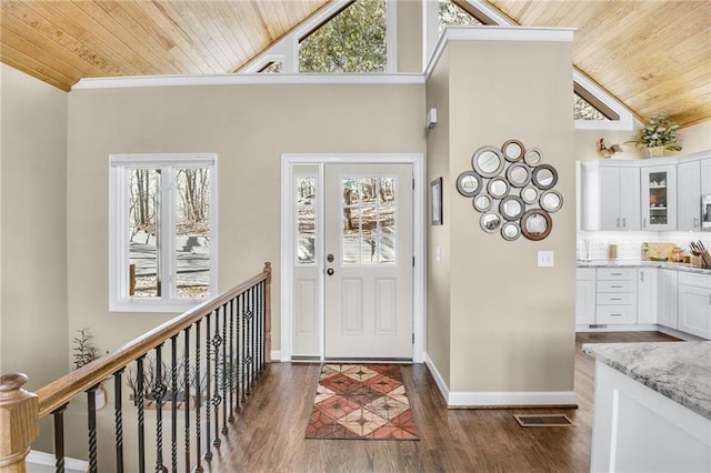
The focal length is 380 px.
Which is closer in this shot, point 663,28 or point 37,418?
point 37,418

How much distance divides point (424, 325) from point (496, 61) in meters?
2.42

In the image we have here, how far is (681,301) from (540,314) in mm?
2935

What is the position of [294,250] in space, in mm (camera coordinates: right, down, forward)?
(-618, 142, 3881)

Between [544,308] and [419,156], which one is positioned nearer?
[544,308]

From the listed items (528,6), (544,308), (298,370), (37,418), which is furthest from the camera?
(528,6)

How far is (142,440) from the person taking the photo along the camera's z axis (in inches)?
59.6

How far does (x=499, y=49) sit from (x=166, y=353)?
417 centimetres

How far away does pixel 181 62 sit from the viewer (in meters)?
3.97

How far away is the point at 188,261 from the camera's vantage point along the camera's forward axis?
3988mm

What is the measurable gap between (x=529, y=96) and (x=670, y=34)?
7.65 ft

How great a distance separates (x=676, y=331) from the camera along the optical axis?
181 inches

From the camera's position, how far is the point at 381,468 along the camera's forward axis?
214 centimetres

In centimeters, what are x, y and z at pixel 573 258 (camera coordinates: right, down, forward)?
(164, 16, 286)

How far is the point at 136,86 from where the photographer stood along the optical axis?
3.88 m

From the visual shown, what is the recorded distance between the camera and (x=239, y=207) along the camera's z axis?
3871mm

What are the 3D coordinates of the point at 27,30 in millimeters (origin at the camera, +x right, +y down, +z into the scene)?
(-2614, -1641, 3029)

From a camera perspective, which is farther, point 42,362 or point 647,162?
point 647,162

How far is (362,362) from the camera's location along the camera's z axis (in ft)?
12.5

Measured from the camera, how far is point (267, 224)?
387 centimetres

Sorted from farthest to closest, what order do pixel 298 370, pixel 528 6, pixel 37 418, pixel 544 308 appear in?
pixel 528 6 → pixel 298 370 → pixel 544 308 → pixel 37 418

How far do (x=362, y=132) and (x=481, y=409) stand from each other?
8.79ft

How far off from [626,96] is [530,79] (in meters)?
3.02
